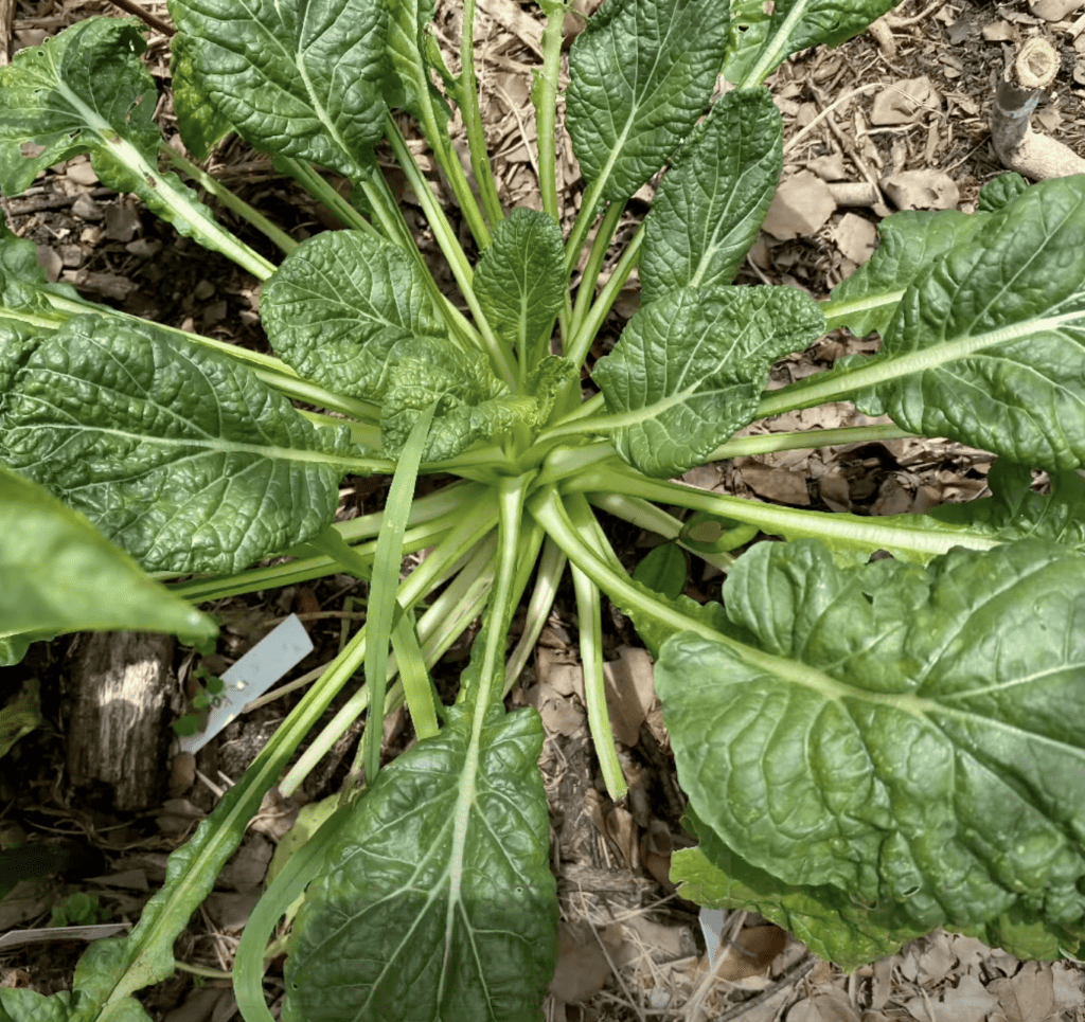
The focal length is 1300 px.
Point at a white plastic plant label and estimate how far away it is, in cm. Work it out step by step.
Pixel: (253, 678)
Endpoints: (182, 751), (303, 625)
Apparent span = √((303 - 182)² + (751 - 625)²) = 175 px
Actual span ≈ 9.8 cm
Depth = focal length · actual span / apparent span = 1300 · 9.8 / 175 = 72.8 cm
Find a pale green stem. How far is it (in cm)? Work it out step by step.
Pixel: (787, 518)
Endpoints: (567, 482), (996, 543)
Apparent span = √((996 - 567)² + (543 - 482)²) = 433 px
Actual span ≈ 20.9 cm
Depth = focal length · actual span / apparent span = 1300 · 20.9 / 433 = 62.7 cm
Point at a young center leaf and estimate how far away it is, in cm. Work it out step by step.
Pixel: (696, 369)
Endpoints: (615, 438), (795, 289)
Apparent span = √((795 - 615)² + (438 - 289)²) = 234 px
Actual span ≈ 10.3 cm
Depth = focal length · actual span / apparent span = 1300 · 10.3 / 234 = 57.2 cm
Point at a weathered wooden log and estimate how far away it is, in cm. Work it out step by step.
Pixel: (122, 714)
Endpoints: (120, 631), (122, 809)
Apparent span = √((122 - 120)² + (809 - 631)²) = 178 px
Actual span ≈ 9.9 cm
Depth = focal length · actual span / apparent span = 1300 · 9.9 / 178 = 72.3 cm
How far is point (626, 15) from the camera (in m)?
0.64
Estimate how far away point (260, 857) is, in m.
0.74
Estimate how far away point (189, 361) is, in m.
0.56
